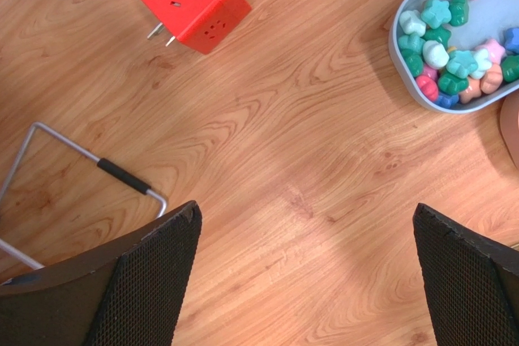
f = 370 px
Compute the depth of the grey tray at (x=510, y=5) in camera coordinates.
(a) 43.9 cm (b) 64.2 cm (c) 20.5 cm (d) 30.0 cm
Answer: (d) 30.0 cm
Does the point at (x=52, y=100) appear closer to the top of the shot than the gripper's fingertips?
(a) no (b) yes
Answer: (b) yes
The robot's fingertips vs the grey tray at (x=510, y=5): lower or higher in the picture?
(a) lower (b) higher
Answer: (a) lower
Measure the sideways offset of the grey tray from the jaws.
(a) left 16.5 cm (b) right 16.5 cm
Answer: (b) right 16.5 cm
